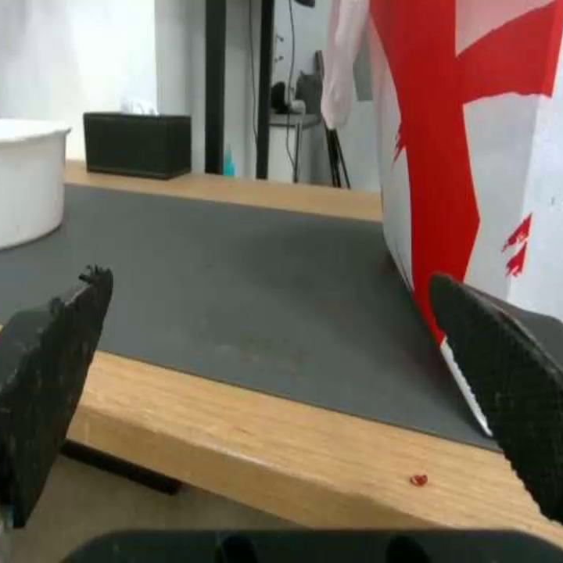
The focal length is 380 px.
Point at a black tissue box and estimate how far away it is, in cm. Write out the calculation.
Position in the image: (129, 145)
Edges: (85, 143), (190, 148)
Size in pixels = √((190 − 85)² + (148 − 143)²) = 105 px
Real size ≈ 22.6 cm
Distance = focal length × real size ÷ size in pixels = 380 × 22.6 ÷ 105 = 81.8 cm
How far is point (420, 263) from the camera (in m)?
0.26
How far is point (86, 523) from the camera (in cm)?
109.8
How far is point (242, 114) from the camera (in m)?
1.42
